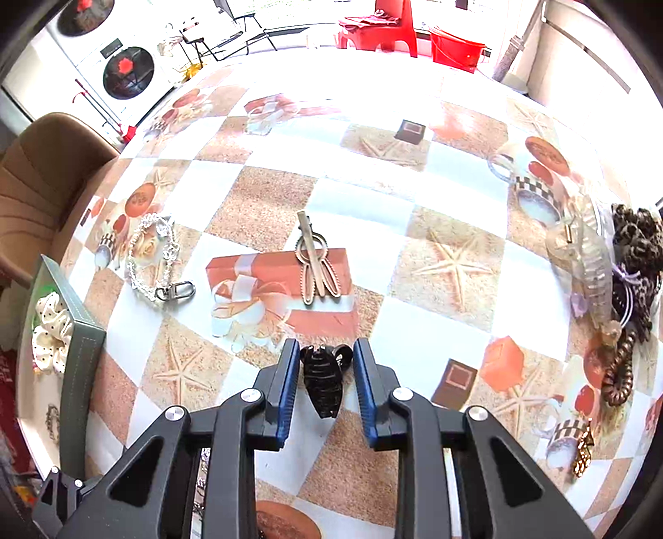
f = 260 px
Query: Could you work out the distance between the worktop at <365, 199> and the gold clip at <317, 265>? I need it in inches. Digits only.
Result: 2.1
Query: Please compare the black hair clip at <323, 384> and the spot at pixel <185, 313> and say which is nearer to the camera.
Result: black hair clip at <323, 384>
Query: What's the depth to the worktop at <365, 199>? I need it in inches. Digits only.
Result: 6.1
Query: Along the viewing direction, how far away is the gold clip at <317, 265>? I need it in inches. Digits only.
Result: 5.7
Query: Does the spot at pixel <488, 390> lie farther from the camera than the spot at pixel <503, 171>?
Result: No
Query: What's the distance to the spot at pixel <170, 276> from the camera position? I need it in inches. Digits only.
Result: 6.3
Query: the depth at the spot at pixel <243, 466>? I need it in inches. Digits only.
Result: 1.9
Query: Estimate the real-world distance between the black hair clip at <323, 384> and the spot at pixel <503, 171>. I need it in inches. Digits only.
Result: 7.5
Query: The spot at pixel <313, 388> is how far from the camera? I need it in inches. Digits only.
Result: 4.4
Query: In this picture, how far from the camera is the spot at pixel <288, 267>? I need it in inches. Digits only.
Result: 5.9
